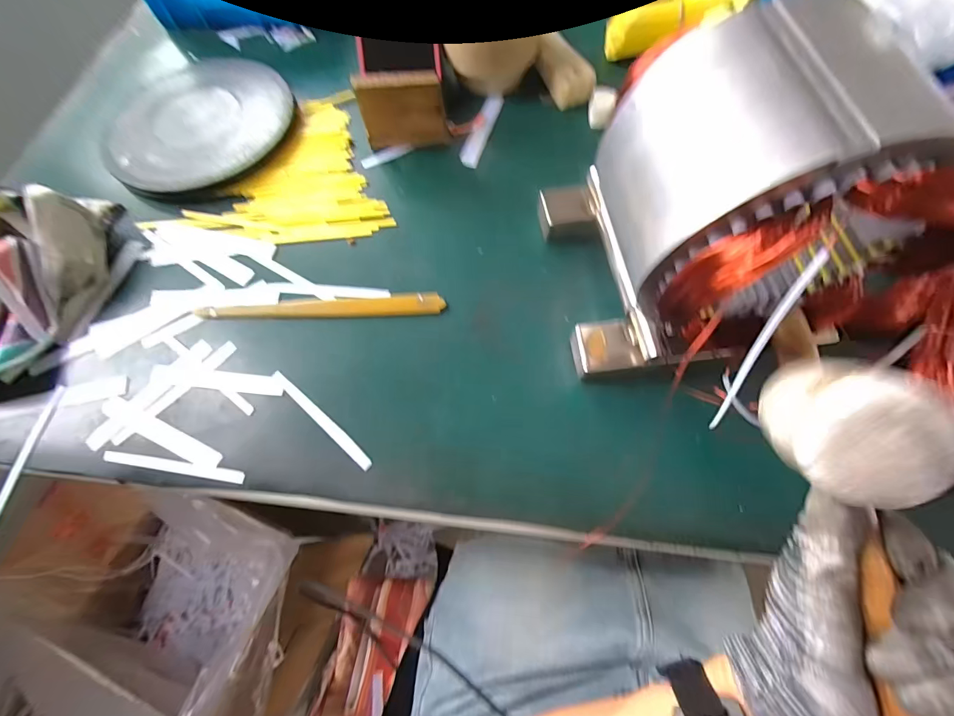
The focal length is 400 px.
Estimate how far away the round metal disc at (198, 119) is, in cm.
44.2
